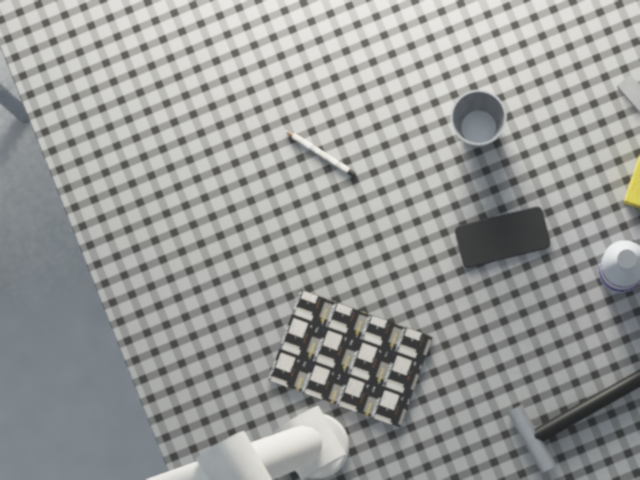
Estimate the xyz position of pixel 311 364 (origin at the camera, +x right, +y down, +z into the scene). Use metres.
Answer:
(-0.014, 0.199, 3.955)

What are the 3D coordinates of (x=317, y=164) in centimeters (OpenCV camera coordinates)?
(-0.4, -12.2, 400.1)

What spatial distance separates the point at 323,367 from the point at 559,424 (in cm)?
38.6

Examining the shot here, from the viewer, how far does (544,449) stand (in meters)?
3.901

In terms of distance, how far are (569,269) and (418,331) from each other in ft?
0.858

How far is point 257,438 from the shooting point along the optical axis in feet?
12.980

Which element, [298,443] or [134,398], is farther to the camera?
[134,398]

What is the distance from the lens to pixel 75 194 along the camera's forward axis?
13.193 ft

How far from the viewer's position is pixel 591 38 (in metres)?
3.995

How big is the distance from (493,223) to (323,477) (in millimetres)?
489

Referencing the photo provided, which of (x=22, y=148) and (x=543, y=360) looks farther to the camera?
(x=22, y=148)

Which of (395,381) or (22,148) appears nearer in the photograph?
(395,381)

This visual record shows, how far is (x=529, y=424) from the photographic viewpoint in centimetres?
390.7

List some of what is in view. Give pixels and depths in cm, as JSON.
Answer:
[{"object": "pencil", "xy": [322, 154], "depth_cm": 399.3}, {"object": "cup", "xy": [478, 117], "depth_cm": 398.8}]

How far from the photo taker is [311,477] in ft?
12.834

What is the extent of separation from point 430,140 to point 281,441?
63.7cm

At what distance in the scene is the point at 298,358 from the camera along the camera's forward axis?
3.957 metres

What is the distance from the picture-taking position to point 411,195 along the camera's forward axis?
398.5 cm
